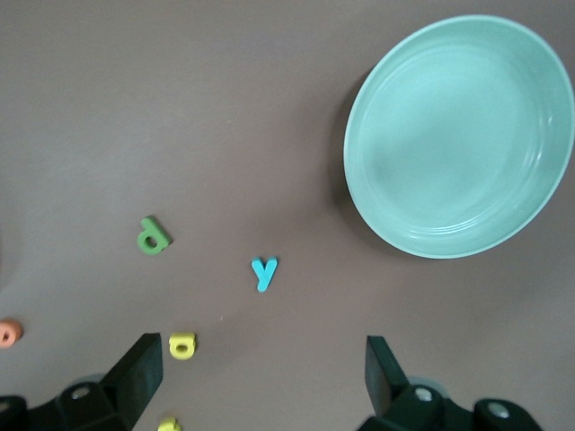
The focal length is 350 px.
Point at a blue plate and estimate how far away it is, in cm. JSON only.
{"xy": [460, 130], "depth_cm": 30.7}
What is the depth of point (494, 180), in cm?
32.2
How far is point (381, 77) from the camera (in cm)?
28.2
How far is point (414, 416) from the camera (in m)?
0.095
